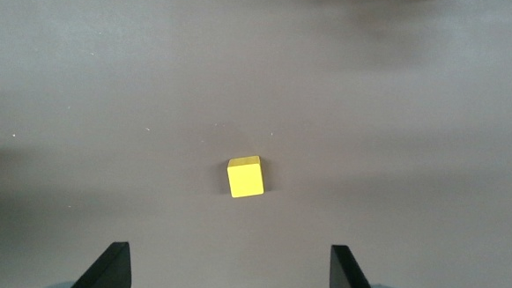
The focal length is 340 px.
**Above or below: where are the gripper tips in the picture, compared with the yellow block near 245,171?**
below

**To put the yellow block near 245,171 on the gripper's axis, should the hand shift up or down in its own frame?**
down

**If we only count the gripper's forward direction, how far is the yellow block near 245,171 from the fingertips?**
344 mm

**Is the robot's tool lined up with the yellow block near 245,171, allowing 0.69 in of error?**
no

